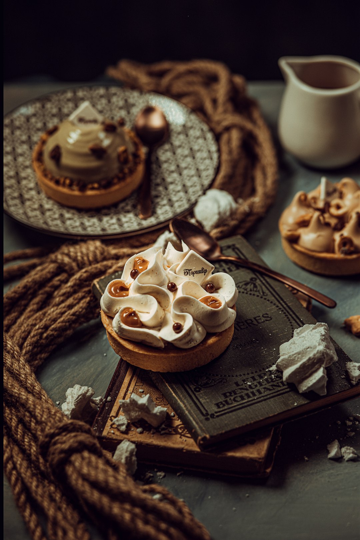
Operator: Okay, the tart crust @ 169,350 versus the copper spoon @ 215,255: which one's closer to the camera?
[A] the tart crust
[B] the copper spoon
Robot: A
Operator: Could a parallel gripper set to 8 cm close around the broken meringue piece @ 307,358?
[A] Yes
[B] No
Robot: A
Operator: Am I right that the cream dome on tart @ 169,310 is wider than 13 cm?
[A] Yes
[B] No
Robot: B
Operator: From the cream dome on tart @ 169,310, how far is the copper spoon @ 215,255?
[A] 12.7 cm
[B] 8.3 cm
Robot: B
